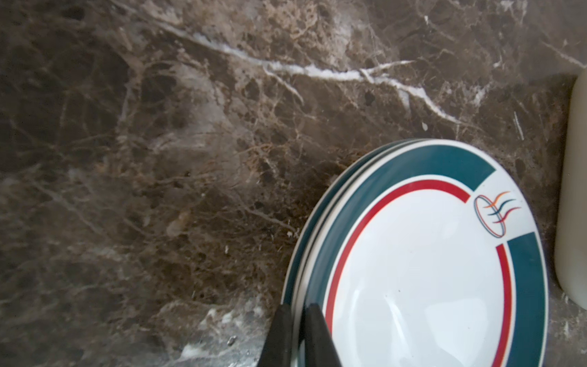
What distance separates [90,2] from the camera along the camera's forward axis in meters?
0.096

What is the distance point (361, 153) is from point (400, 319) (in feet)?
0.307

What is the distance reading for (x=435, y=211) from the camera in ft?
0.452

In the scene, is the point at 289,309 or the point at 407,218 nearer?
the point at 289,309

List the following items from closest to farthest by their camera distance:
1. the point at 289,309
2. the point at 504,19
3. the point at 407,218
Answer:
the point at 289,309 → the point at 407,218 → the point at 504,19

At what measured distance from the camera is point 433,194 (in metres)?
0.136

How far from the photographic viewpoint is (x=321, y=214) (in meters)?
0.103

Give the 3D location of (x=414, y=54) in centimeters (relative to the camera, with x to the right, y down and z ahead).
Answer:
(8.4, -8.4, 16.0)

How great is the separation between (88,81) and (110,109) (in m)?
0.012

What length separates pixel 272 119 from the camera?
12.2 cm

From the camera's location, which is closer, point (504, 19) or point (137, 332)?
point (137, 332)

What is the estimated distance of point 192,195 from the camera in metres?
0.108

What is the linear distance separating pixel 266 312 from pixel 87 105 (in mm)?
118

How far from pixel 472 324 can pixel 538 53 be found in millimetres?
247

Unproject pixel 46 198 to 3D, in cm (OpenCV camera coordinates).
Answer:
(-9.5, 0.6, 9.0)

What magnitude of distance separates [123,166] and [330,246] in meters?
0.094

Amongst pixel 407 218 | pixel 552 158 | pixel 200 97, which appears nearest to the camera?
pixel 200 97

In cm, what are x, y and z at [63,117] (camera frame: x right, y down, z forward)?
(-9.0, -2.4, 9.2)

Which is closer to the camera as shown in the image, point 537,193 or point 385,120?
point 385,120

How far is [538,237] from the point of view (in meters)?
0.152

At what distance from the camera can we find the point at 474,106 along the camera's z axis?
182 millimetres

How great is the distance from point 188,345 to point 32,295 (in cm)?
6.1

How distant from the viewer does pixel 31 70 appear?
0.089 meters
